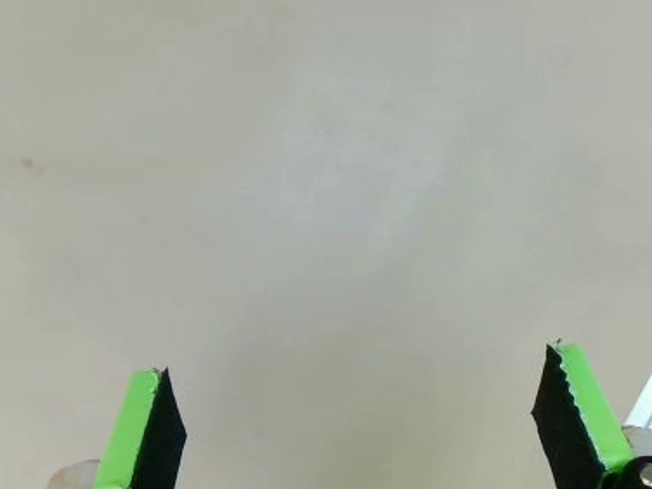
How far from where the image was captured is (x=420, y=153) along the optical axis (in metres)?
0.386

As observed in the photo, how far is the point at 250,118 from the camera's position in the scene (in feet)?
1.271

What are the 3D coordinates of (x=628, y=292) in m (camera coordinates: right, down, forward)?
(0.201, 0.033, 0.384)

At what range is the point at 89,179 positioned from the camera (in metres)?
0.388

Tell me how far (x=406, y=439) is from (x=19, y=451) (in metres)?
0.264

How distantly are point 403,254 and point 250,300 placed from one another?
0.323 ft

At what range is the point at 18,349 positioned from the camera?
388 millimetres

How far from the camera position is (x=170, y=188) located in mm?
388

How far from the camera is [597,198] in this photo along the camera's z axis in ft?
1.259

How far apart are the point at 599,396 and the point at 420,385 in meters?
0.277

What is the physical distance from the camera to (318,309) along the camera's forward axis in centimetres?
38.5

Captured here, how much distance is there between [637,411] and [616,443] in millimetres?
497

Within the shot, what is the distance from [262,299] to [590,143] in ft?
0.770

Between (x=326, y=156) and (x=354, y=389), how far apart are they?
14.5cm

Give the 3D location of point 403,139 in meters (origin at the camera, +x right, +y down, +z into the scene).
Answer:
(0.048, -0.065, 0.386)

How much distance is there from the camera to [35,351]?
1.272 feet

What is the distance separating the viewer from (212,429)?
0.385 m

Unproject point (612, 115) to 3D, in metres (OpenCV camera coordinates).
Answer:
(0.192, -0.085, 0.384)
